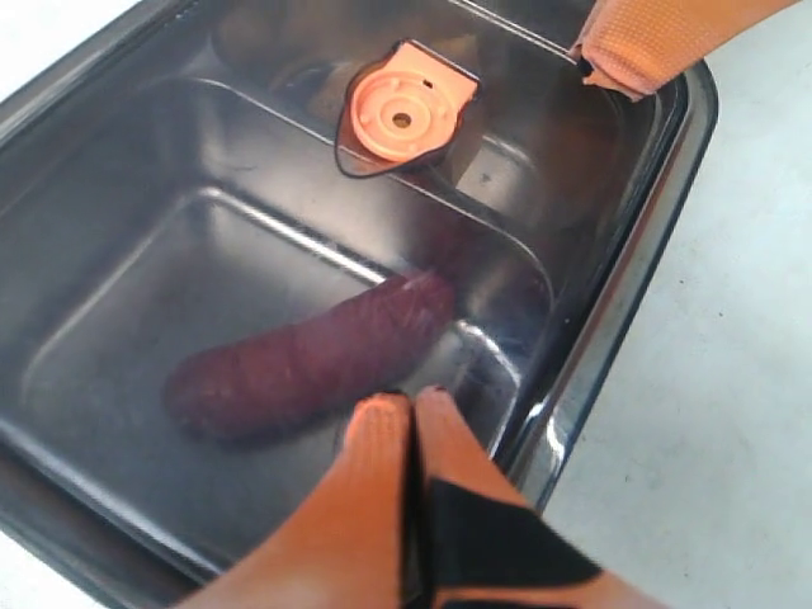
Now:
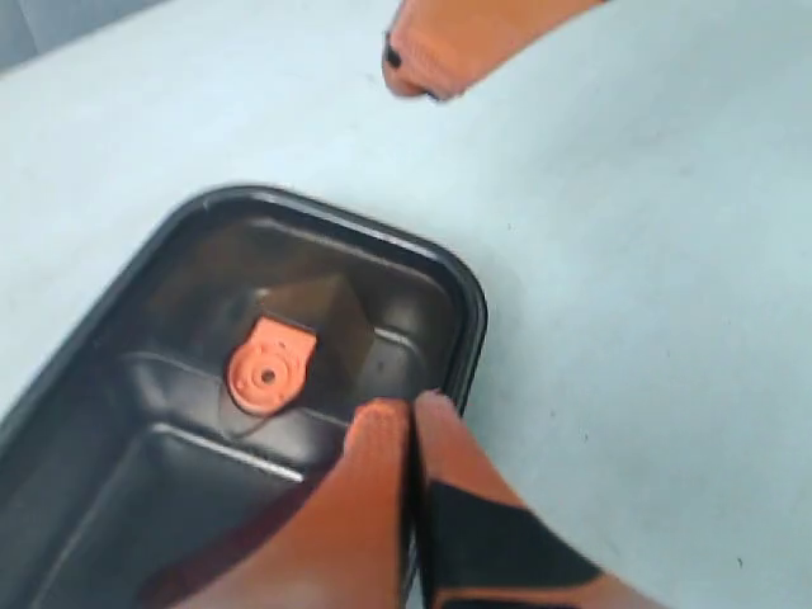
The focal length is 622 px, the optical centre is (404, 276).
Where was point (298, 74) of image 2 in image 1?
out of view
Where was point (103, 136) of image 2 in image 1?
out of view
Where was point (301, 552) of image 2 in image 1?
on the gripper
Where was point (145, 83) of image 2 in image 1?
out of view
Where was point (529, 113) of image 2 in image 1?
out of view
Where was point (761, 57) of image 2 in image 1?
out of view
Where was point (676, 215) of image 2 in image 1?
out of view
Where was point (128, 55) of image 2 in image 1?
out of view
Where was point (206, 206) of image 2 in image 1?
out of view
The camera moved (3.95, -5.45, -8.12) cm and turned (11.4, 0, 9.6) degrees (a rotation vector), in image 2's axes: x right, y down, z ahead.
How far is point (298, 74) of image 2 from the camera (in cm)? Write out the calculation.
Match in image 1: out of view, so can't triangulate
Depth by eye ≈ 50.2 cm
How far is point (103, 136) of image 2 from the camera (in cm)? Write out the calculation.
Match in image 1: out of view, so can't triangulate
Depth by eye ≈ 43.1 cm
